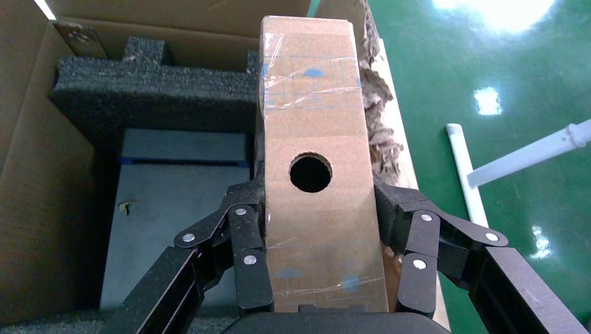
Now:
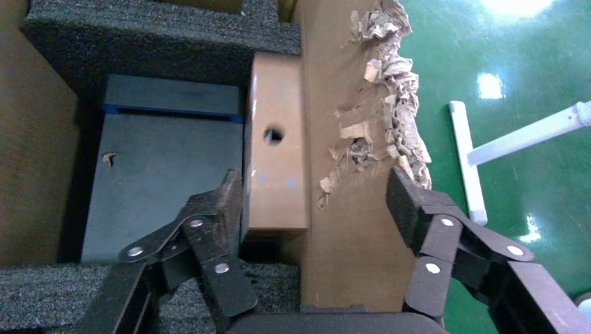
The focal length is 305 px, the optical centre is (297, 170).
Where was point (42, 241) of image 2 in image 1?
[62, 290]
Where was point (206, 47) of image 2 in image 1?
[216, 104]
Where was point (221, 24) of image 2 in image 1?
[229, 83]
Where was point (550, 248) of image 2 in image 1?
[559, 268]
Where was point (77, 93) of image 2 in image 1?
[95, 146]
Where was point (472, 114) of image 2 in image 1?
[470, 135]
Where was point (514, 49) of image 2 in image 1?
[506, 71]
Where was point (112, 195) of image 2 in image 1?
[128, 243]
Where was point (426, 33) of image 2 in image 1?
[419, 59]
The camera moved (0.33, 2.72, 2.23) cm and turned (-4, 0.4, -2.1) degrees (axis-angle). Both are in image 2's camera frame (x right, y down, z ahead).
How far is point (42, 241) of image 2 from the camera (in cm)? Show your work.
In image 1: (62, 290)
Lens distortion: small
Corrected for the turn = (62, 290) rotated by (4, -0.4, 2.1) degrees = (60, 258)
Parallax in x = 60 - 42 = 18 px
Pixels from centre = 60 - 297 = -237 px
Depth = (focal length × move right - pixels from centre × move ahead) / parallax = (305 × 0.33 - (-237) × 2.23) / 18 = (100.65 - (-528.51)) / 18 = 629.16 / 18 = 35.0 cm
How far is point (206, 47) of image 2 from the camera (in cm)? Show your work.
In image 1: (216, 104)
Lens distortion: small
Corrected for the turn = (216, 104) rotated by (4, -0.4, 2.1) degrees = (215, 78)
Parallax in y = 78 - 47 = 31 px
Pixels from centre = 78 - 170 = -92 px
Depth = (focal length × move down - pixels from centre × move ahead) / parallax = (305 × 2.72 - (-92) × 2.23) / 31 = (829.6 - (-205.16)) / 31 = 1034.76 / 31 = 33.4 cm
